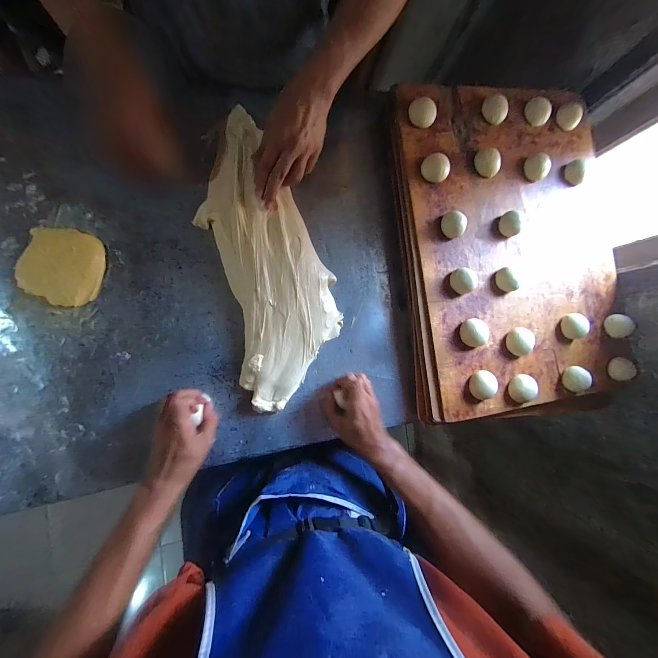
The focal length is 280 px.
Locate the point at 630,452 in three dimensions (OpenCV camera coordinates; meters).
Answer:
(0.640, 0.263, 0.591)

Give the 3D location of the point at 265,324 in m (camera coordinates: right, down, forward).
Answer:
(-0.100, -0.007, 0.436)

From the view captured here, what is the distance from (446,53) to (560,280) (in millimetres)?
948

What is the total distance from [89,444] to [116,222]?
334 millimetres

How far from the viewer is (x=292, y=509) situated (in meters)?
0.390

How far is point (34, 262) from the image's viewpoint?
392mm

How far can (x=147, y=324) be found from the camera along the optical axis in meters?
0.426

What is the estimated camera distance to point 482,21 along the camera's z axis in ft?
2.735

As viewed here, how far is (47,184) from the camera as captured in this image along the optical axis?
42.0 centimetres

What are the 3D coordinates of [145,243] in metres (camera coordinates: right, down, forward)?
(-0.288, -0.134, 0.437)

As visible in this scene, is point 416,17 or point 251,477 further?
point 416,17

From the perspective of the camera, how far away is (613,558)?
0.671 meters

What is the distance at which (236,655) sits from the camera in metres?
0.183

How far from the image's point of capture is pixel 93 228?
0.422 m

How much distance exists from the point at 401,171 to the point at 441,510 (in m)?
0.538

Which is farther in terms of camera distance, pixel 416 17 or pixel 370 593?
pixel 416 17

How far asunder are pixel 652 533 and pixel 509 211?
29.00 inches

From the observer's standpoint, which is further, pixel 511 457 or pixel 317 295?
pixel 511 457

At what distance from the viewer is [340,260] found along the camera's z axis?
49.6cm

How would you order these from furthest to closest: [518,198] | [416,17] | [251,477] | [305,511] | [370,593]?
1. [416,17]
2. [518,198]
3. [251,477]
4. [305,511]
5. [370,593]

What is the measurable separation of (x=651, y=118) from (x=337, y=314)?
76.7 cm

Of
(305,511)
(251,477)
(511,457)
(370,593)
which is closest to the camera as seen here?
(370,593)

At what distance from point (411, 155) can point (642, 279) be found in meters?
0.509
